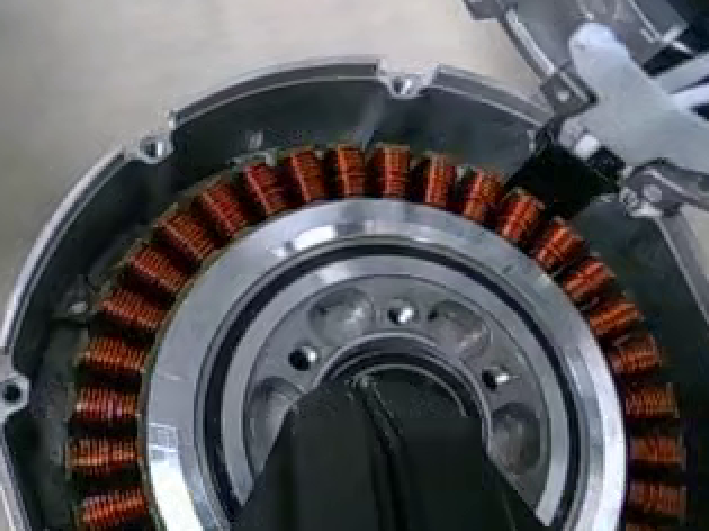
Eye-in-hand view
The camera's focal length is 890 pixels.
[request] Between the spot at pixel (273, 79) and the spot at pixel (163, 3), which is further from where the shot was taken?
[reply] spot at pixel (163, 3)
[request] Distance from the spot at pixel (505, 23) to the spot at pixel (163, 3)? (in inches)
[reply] 2.4
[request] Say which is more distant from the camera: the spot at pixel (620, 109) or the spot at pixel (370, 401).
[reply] spot at pixel (620, 109)
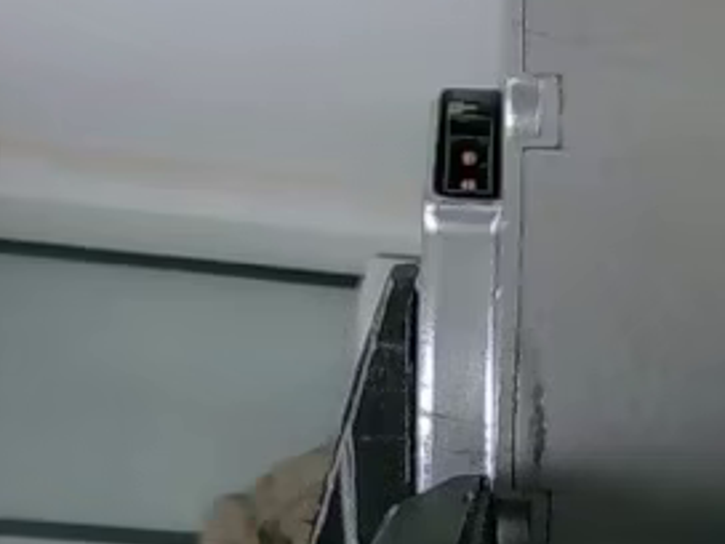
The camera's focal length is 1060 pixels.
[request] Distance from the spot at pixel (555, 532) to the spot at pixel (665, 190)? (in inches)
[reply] 1.3
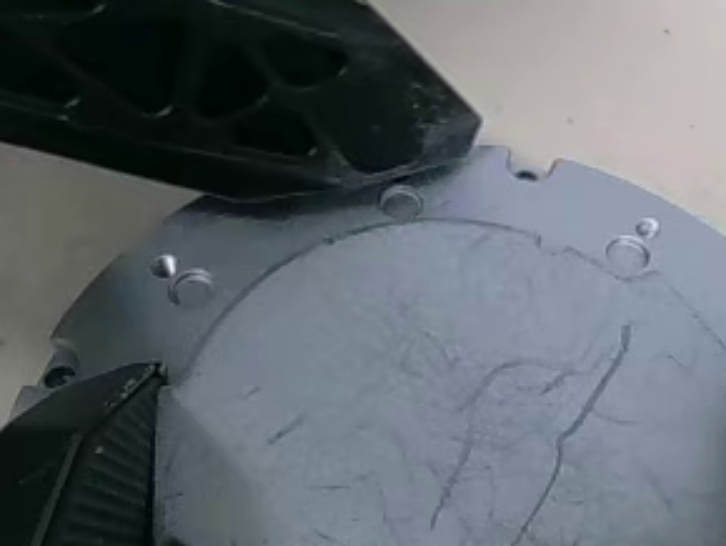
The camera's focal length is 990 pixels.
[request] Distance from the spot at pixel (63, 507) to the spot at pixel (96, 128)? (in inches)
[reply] 1.8
